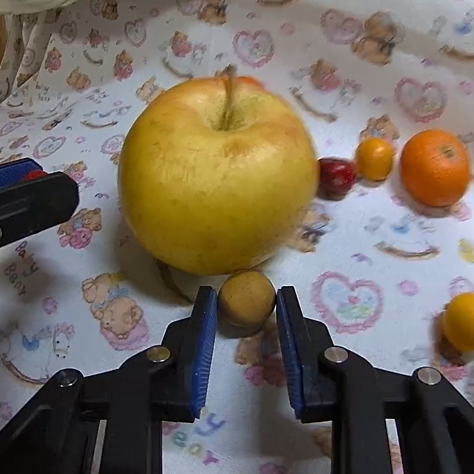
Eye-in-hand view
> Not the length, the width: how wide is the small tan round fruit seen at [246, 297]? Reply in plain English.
The width across the small tan round fruit seen at [246, 297] works out to 0.023 m.
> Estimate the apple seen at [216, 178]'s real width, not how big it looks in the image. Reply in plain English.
To grasp the apple seen at [216, 178], the gripper must open about 0.078 m.
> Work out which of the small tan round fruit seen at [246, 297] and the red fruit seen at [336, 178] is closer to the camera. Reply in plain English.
When the small tan round fruit seen at [246, 297] and the red fruit seen at [336, 178] are compared by distance to the camera, the closer is the small tan round fruit.
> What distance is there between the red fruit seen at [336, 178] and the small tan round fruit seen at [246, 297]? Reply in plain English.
The real-world distance between the red fruit seen at [336, 178] and the small tan round fruit seen at [246, 297] is approximately 0.092 m.
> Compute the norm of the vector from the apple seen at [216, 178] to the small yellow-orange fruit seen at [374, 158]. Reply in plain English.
The apple seen at [216, 178] and the small yellow-orange fruit seen at [374, 158] sit about 0.122 m from each other.
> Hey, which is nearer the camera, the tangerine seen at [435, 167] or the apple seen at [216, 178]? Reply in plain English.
The tangerine seen at [435, 167] and the apple seen at [216, 178] differ in depth, and the closer of them is the apple.
